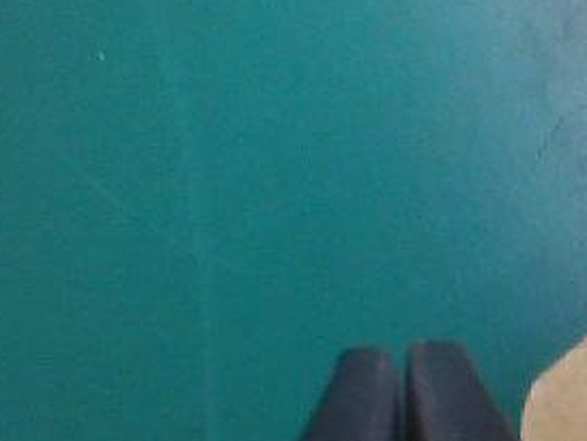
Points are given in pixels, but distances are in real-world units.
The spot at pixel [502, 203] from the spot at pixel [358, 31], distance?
approx. 87 mm
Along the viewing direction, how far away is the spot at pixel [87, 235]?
approx. 426 mm
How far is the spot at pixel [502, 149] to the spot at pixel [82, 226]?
approx. 168 mm
